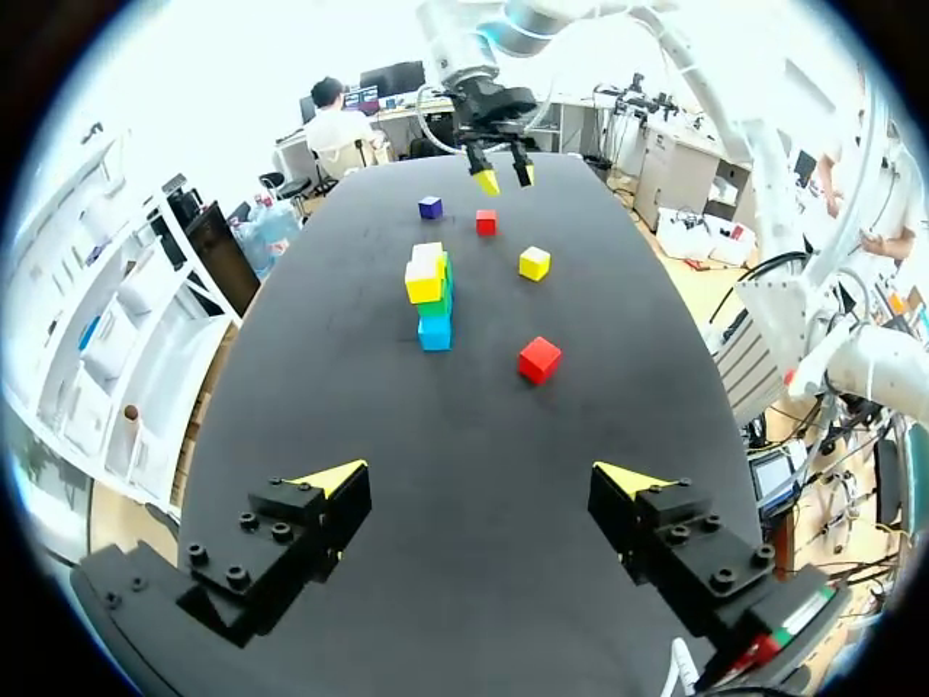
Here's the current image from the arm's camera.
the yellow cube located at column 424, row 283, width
I'd estimate 1.3 inches.
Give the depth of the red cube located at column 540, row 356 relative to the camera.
Roughly 11.6 inches from the viewpoint.
